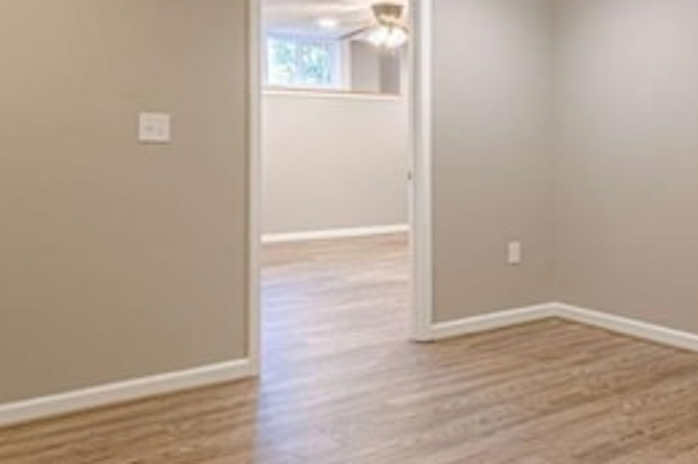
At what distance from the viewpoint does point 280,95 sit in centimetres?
892

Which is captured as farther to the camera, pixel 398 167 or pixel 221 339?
pixel 398 167

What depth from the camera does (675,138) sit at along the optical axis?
4.11m

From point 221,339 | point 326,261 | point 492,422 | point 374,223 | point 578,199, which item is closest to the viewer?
point 492,422

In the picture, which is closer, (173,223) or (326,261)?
(173,223)

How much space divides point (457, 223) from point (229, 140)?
150 cm

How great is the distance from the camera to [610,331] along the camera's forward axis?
4601mm

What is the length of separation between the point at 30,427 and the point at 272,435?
1.02 m

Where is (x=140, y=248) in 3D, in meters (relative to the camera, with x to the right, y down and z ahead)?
(-0.92, 0.05, 3.75)

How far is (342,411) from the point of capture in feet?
11.5

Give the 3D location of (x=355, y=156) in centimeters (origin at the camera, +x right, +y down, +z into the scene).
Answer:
(14, -95, 942)

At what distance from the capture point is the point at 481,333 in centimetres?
470

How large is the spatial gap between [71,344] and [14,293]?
325mm

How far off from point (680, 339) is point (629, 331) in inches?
14.4

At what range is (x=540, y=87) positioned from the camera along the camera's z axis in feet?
15.9

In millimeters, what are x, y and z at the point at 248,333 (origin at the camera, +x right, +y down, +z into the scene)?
(-465, 491, 4019)

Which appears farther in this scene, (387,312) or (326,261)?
(326,261)

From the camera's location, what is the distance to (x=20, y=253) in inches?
139

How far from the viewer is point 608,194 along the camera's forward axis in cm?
458

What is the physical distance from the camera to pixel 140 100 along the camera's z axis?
368 cm

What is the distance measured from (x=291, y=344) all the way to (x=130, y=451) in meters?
1.56

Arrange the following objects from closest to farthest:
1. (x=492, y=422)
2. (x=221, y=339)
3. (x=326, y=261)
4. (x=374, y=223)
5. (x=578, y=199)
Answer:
(x=492, y=422) < (x=221, y=339) < (x=578, y=199) < (x=326, y=261) < (x=374, y=223)

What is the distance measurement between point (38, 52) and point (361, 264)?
14.2 ft
